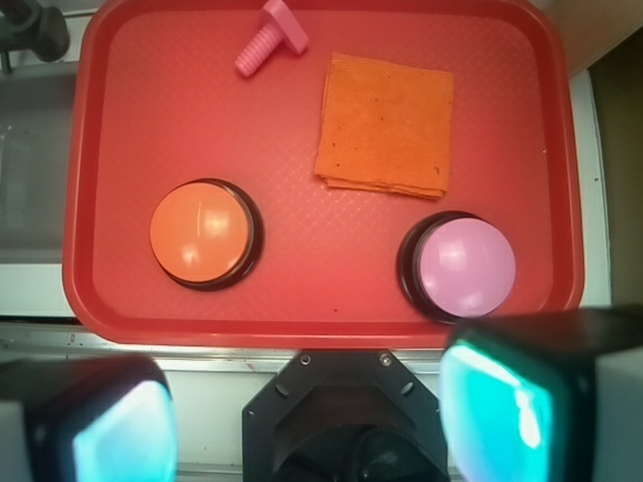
**Question:** Pixel (99,274) — depth? Report lengths in inches.
**Answer:** ~11.2 inches

**Question:** Not the pixel distance, the real one: how far is pixel (287,124) from the orange button near (199,234)? Report lengths in inches.
**Answer:** ~4.6 inches

**Question:** Depth reading at the red tray near (309,312)? Report lengths in inches.
**Answer:** ~11.4 inches

**Question:** Estimate depth: pixel (179,38). Report lengths in inches.
**Answer:** ~11.9 inches

**Question:** Measure the straight-line distance from pixel (600,249) to the pink toy screw near (271,36). Report lengths in inches.
**Answer:** ~13.1 inches

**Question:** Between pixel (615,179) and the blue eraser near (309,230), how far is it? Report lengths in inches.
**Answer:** not found

